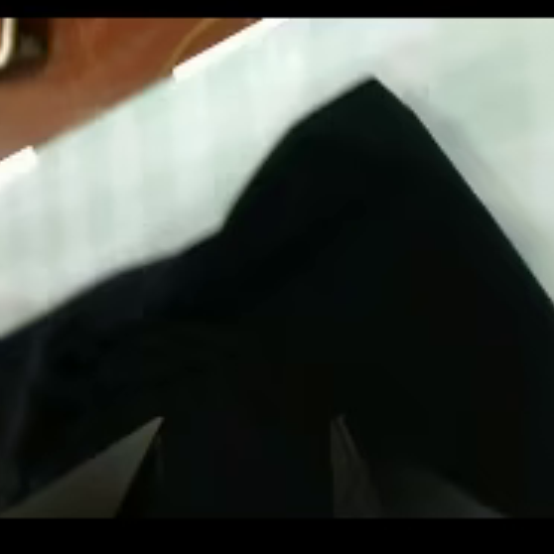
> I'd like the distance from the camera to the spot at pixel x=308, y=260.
Approx. 13.7 in
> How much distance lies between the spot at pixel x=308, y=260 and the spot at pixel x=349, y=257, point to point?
Approx. 0.9 in
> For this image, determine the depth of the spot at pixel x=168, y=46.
Approx. 17.5 in
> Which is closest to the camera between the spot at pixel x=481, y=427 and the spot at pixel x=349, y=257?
The spot at pixel x=481, y=427
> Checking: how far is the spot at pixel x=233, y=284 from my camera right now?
Approx. 14.4 in
